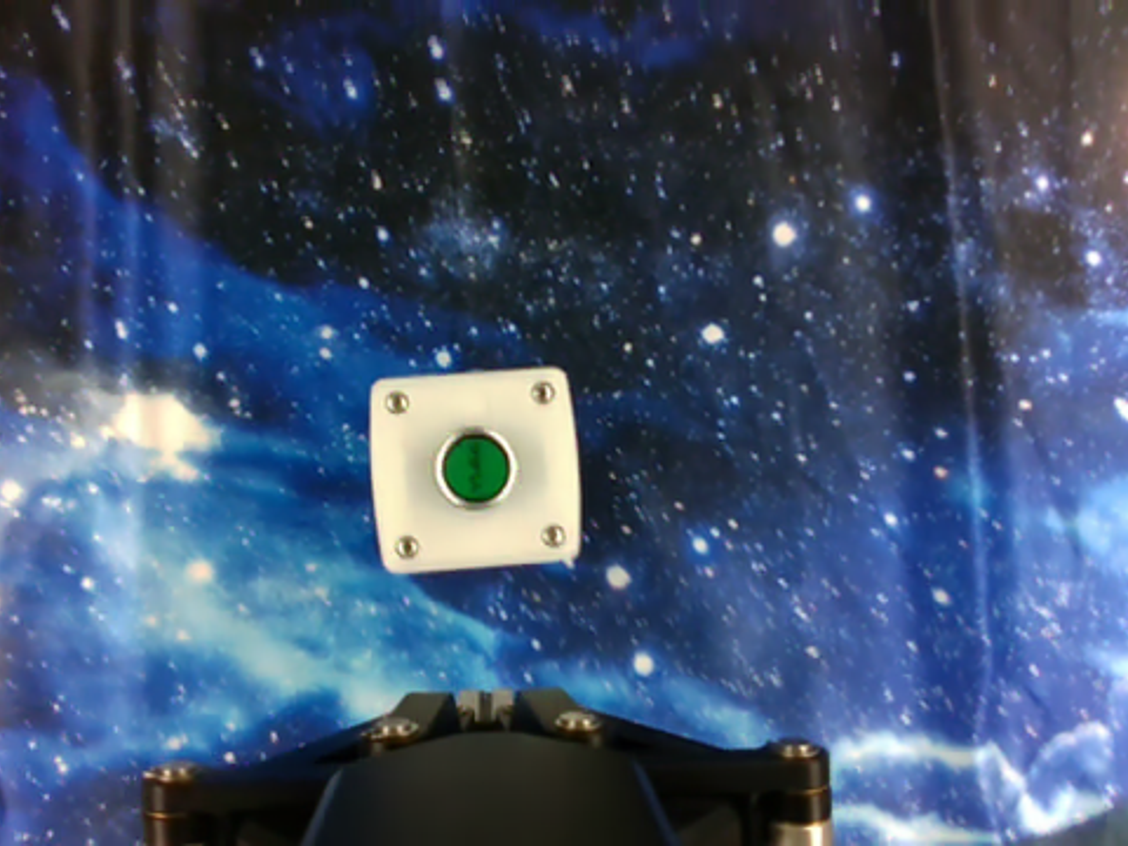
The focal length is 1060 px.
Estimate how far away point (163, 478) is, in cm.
44.0
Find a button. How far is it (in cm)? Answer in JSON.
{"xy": [475, 468], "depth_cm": 36.6}
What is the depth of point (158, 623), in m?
0.437
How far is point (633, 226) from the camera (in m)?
0.455
